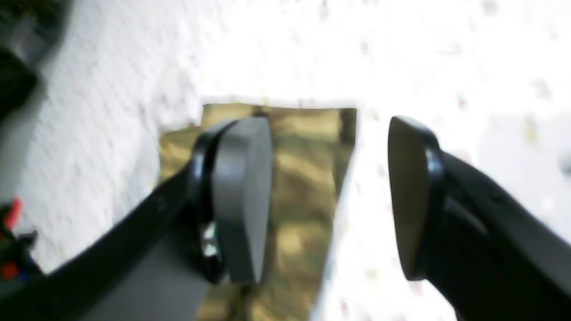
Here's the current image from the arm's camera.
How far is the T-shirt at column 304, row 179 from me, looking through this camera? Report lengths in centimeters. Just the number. 26.8
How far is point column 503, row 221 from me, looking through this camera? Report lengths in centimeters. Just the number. 6.6
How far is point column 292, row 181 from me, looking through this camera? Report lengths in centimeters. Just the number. 27.2
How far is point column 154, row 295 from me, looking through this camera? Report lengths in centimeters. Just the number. 7.2
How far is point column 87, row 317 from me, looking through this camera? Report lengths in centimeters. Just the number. 5.6
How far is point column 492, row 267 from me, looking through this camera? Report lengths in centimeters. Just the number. 6.5
